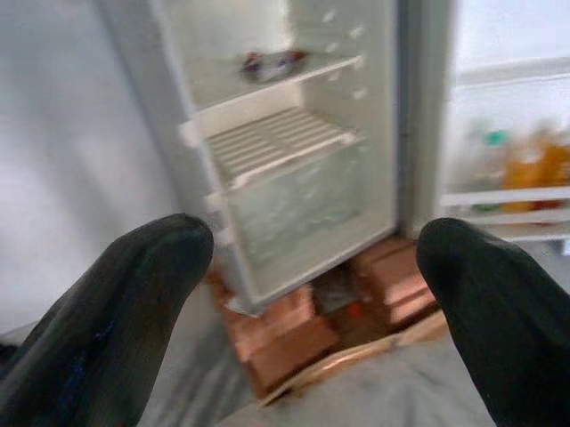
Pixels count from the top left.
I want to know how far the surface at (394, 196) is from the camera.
821 millimetres

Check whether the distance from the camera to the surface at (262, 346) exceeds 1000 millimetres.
no

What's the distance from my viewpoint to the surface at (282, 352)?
839 millimetres

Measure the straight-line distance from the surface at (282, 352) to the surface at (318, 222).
317 millimetres

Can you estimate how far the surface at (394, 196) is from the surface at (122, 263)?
804 millimetres

